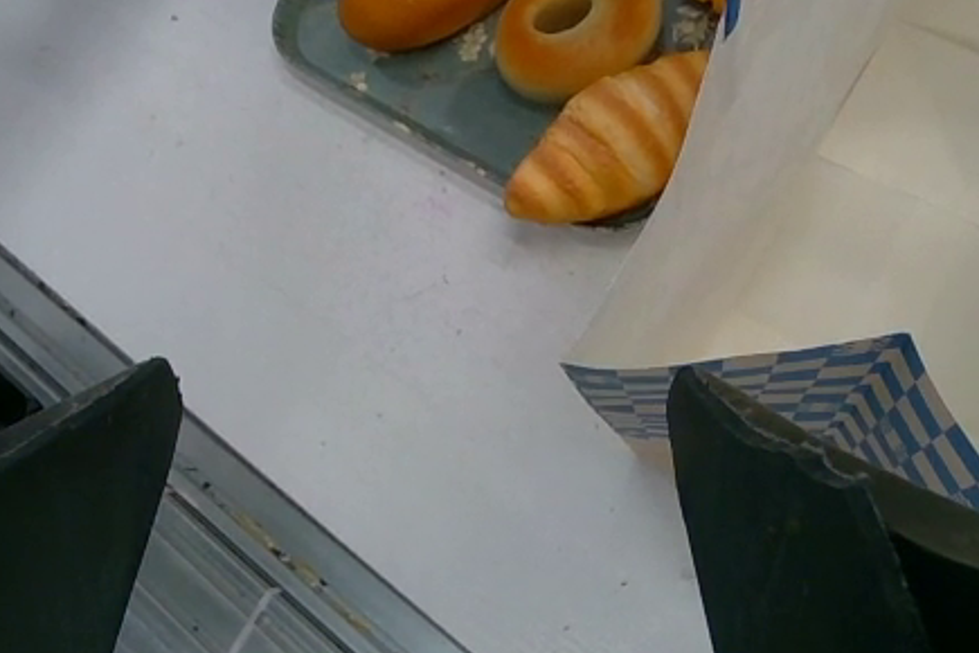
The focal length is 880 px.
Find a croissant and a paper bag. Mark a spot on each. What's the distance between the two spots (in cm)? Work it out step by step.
Croissant: at (608, 149), depth ~ 45.2 cm
Paper bag: at (930, 149), depth ~ 45.5 cm
Offset in the image plane ~ 16.9 cm
Depth offset = 45.5 - 45.2 = 0.3 cm
Distance = sqrt(offset in the image plane**2 + depth offset**2) = sqrt(16.9**2 + 0.3**2) = 16.9 cm
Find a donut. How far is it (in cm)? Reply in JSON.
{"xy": [584, 23], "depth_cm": 49.1}
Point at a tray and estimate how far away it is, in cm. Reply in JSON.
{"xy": [444, 97], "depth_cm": 55.1}
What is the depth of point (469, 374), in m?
0.500
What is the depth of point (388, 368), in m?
0.517
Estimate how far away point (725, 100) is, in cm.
24.9
